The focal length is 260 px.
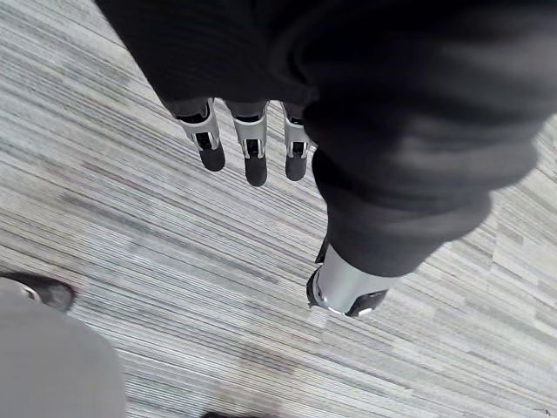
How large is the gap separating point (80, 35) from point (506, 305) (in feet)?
4.155

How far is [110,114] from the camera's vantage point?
18.83 inches

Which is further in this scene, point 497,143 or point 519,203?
point 519,203

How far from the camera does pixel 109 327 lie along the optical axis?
0.463 meters

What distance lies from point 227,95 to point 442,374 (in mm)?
882

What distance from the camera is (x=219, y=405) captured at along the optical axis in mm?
516

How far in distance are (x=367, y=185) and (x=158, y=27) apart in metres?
0.065

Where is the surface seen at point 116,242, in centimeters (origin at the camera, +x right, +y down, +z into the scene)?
(-30.5, 4.1, 47.2)

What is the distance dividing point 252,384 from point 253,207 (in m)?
0.363

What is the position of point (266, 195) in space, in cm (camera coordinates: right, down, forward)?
(-4.1, -5.2, 57.3)

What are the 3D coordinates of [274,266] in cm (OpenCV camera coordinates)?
(-2.4, 10.1, 57.0)

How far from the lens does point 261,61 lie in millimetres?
68

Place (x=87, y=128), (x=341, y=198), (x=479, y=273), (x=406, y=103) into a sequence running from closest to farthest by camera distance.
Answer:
(x=406, y=103) < (x=341, y=198) < (x=87, y=128) < (x=479, y=273)

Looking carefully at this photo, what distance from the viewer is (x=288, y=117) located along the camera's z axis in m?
0.151

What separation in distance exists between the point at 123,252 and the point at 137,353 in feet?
0.601

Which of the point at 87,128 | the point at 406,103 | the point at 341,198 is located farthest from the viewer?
the point at 87,128

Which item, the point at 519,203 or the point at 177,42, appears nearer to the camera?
the point at 177,42

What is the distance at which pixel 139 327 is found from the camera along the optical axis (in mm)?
479

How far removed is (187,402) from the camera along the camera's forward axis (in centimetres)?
49.6

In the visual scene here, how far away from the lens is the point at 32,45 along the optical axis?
44.5cm

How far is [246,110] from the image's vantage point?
12.8cm

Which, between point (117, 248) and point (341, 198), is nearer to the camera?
point (341, 198)

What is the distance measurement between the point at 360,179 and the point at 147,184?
1.687ft
